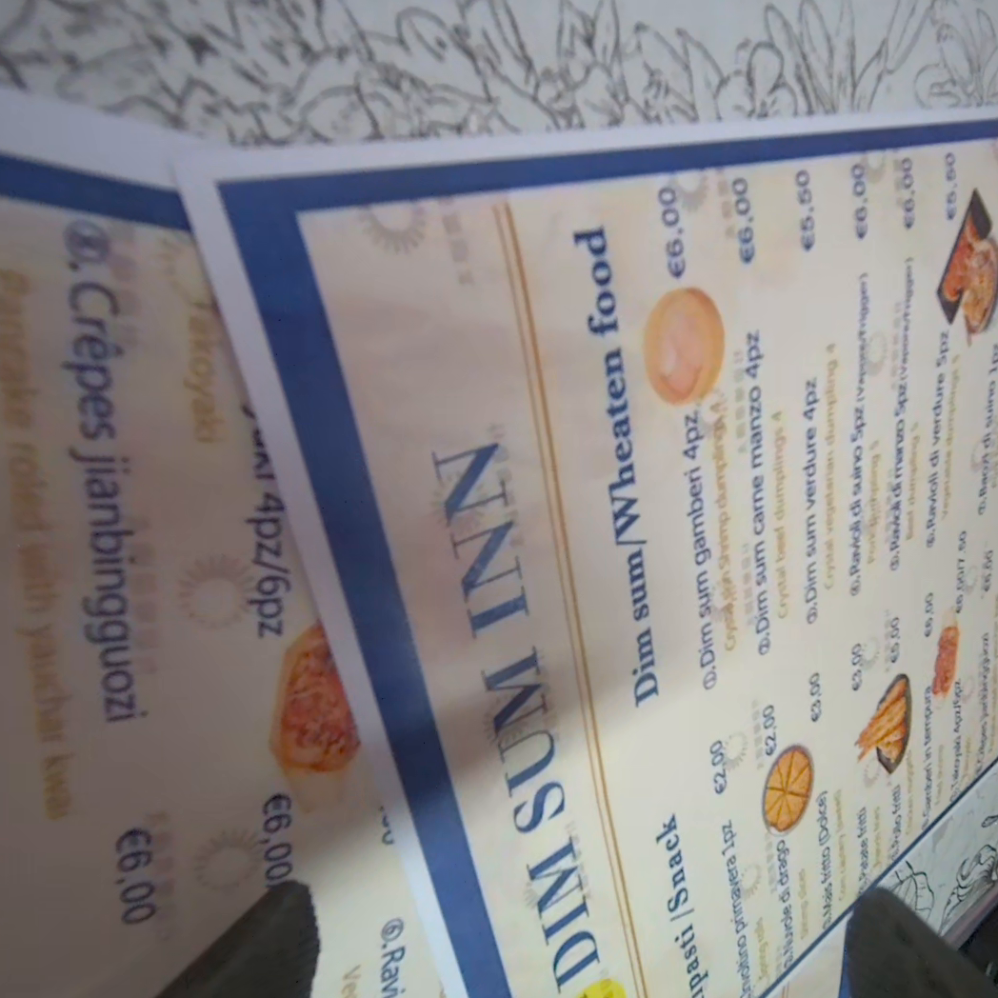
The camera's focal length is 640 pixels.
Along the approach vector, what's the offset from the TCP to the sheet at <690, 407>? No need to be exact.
6 cm

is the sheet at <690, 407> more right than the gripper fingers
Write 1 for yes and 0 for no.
1

